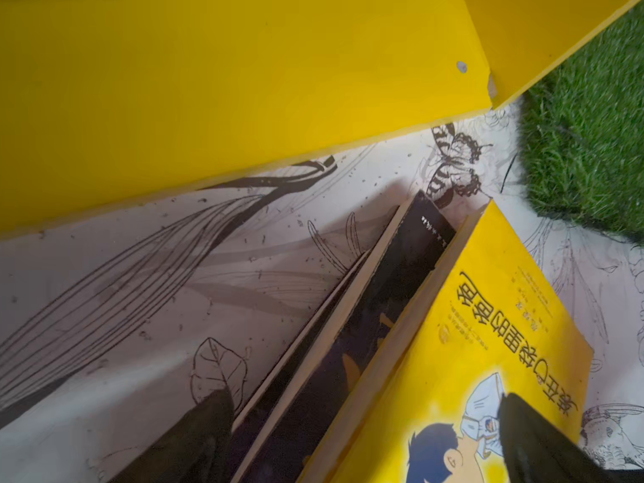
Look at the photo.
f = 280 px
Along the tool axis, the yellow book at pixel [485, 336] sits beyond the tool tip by 0.061 m.
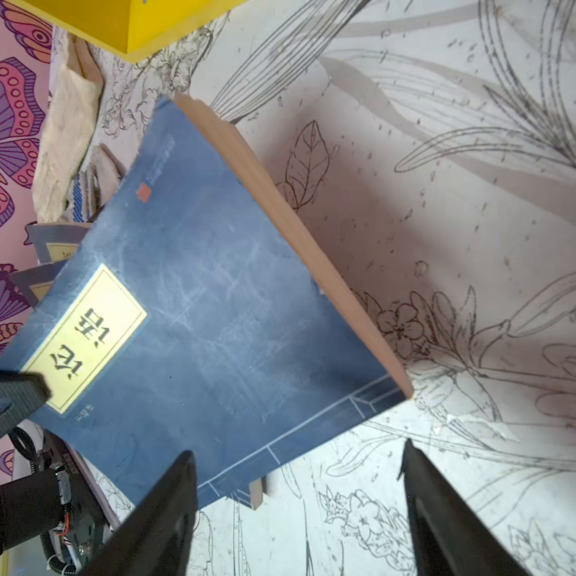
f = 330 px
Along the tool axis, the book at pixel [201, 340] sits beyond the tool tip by 0.058 m.
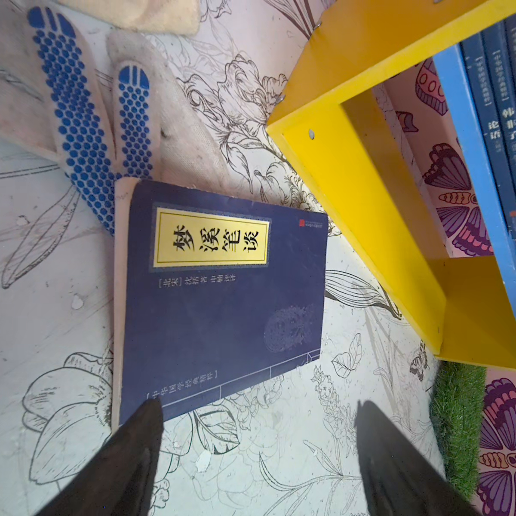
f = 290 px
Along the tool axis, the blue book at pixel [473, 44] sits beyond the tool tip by 0.133 m.
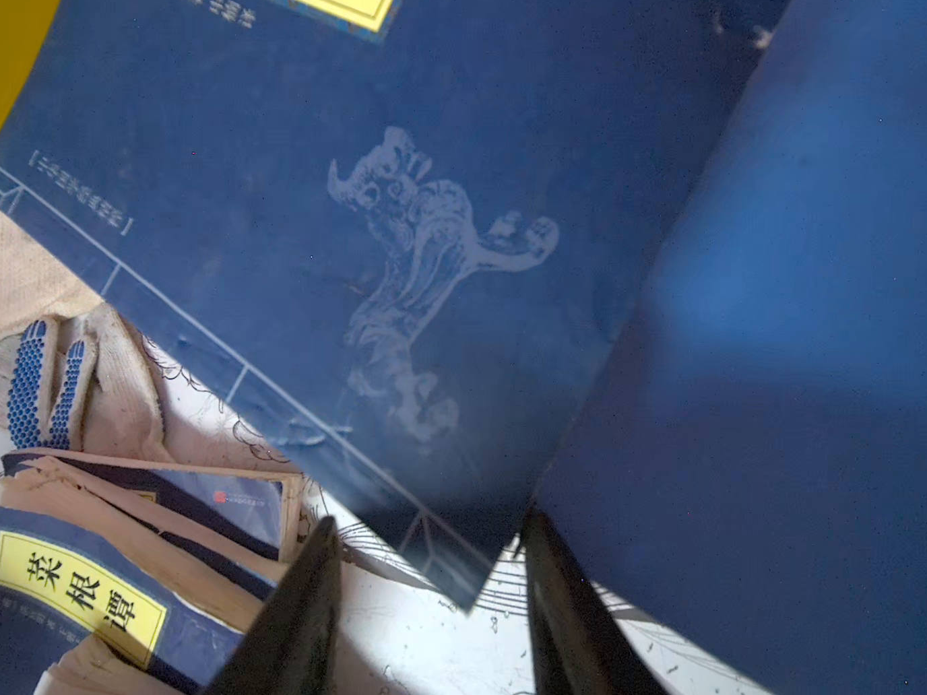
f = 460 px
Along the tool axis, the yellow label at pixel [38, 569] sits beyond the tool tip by 0.080 m.
